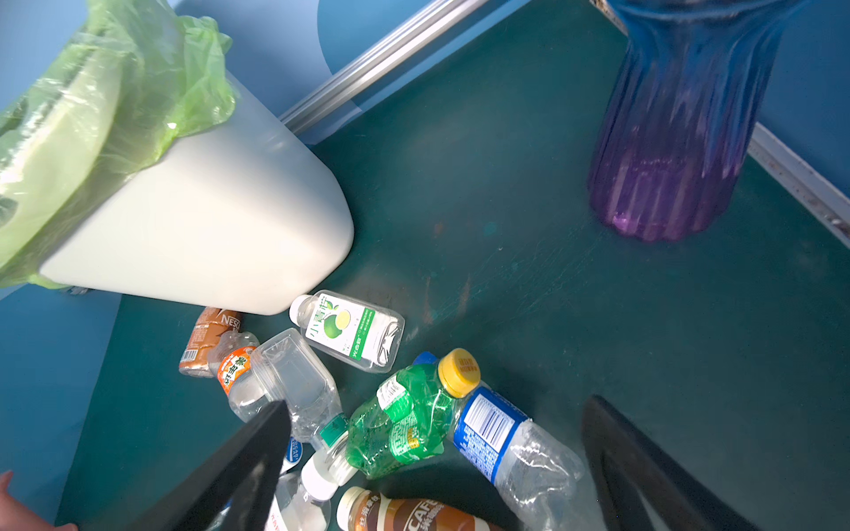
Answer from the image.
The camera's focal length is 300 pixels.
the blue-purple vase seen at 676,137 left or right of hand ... Right.
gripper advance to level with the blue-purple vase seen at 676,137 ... 5 in.
